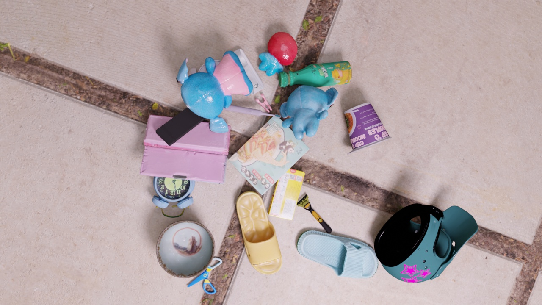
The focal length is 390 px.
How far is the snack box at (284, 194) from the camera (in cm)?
116.6
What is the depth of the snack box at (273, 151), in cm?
112.9
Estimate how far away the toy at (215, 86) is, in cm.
103.2
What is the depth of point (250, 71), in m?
1.114
